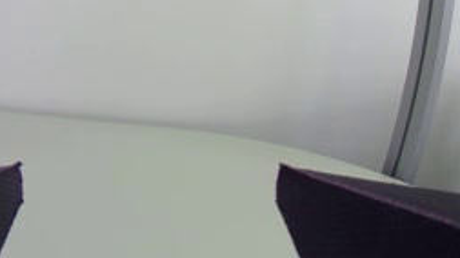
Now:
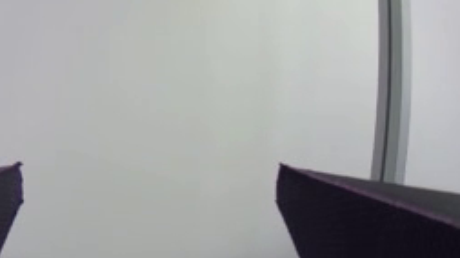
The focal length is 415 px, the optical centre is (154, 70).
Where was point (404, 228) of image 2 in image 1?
on the gripper
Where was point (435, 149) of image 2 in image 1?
out of view
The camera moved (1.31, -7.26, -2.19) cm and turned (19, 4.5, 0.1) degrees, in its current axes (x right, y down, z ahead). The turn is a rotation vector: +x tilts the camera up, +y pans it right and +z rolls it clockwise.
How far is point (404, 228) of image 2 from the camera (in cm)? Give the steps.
Same point in image 1: it moves with the camera, so can't triangulate
Estimated depth: about 5.8 cm
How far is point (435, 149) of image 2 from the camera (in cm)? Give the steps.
Same point in image 1: out of view, so can't triangulate
Estimated depth: about 96.9 cm
